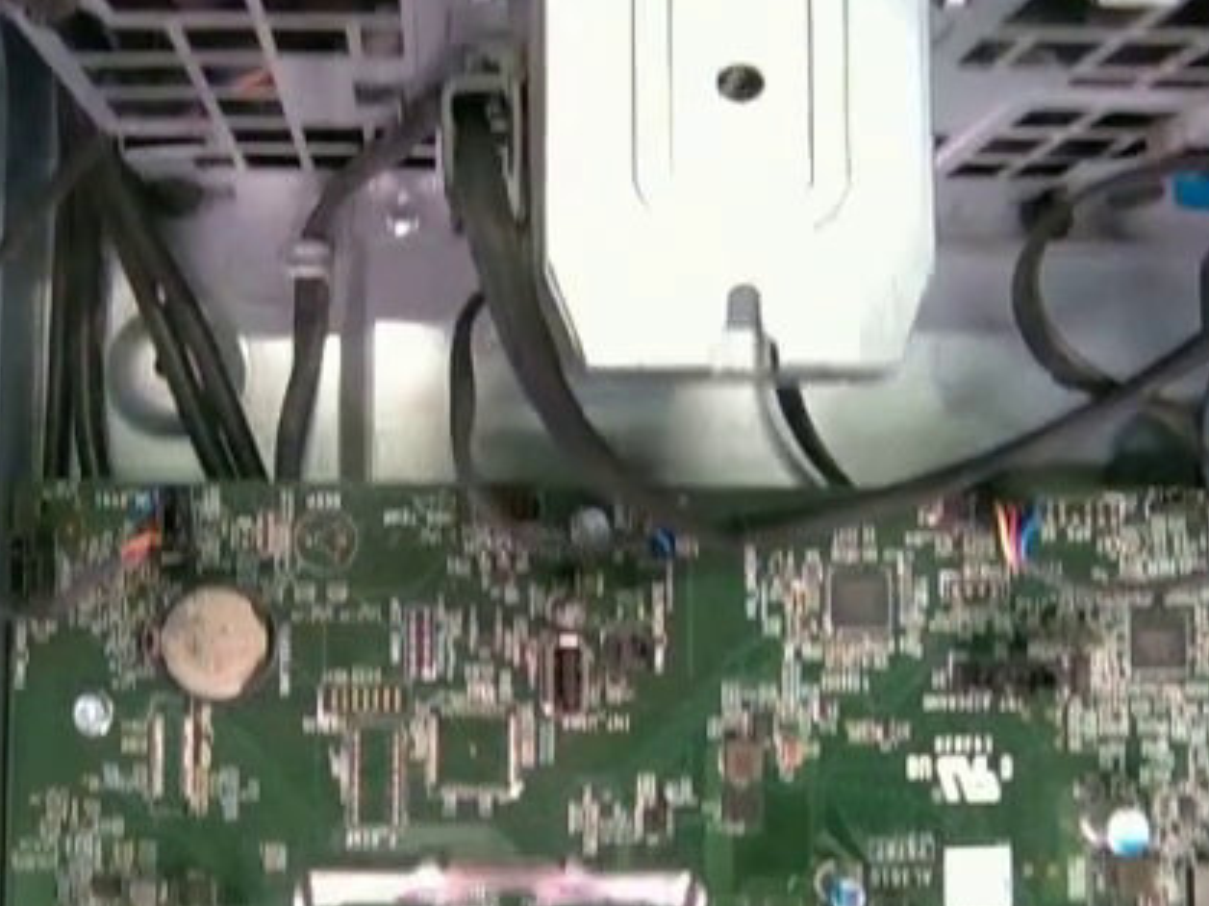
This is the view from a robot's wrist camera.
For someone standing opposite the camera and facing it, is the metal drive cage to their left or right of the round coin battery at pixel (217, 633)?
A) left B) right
A)
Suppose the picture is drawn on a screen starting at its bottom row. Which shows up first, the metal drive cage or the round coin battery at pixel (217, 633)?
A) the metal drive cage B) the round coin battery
B)
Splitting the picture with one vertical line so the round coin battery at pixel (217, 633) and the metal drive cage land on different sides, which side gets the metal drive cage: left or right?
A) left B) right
B)
